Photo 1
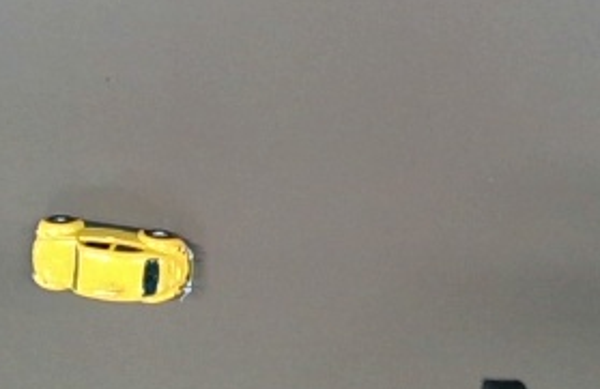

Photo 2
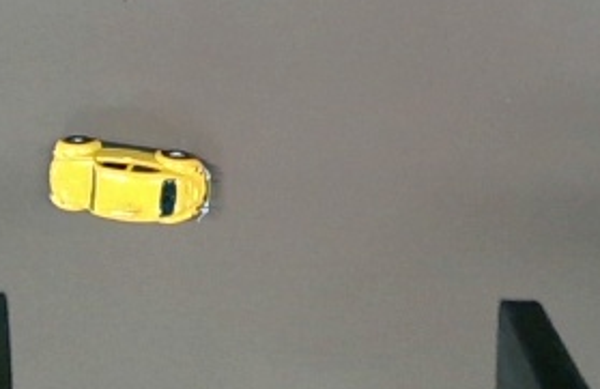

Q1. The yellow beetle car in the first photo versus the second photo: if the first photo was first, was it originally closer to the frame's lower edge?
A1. yes

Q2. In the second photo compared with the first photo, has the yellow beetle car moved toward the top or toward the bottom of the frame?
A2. toward the top

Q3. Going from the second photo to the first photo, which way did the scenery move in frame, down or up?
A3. down

